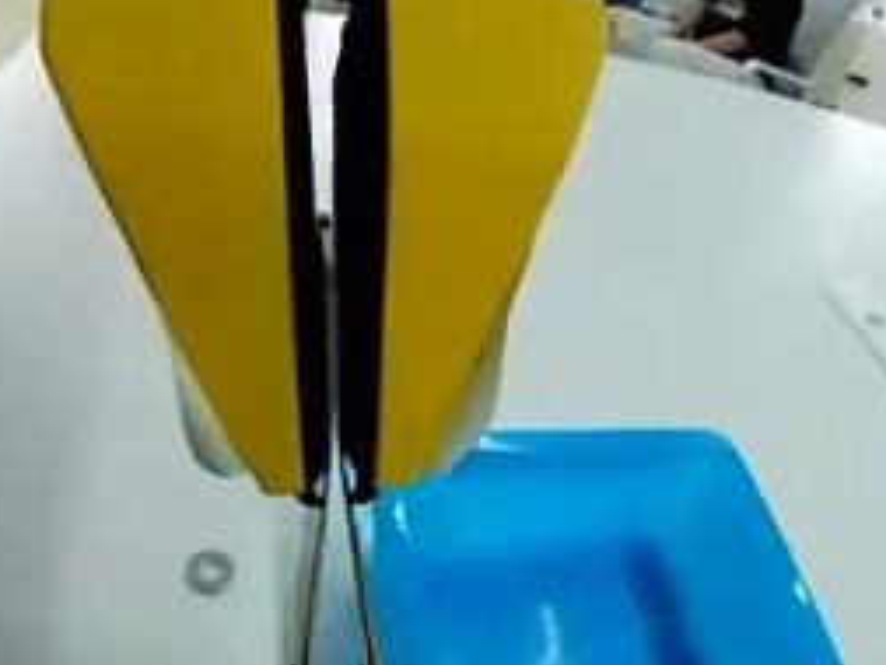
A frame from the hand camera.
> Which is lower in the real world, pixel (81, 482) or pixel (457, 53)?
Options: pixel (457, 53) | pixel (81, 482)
pixel (81, 482)
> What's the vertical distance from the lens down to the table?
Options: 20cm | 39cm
20cm
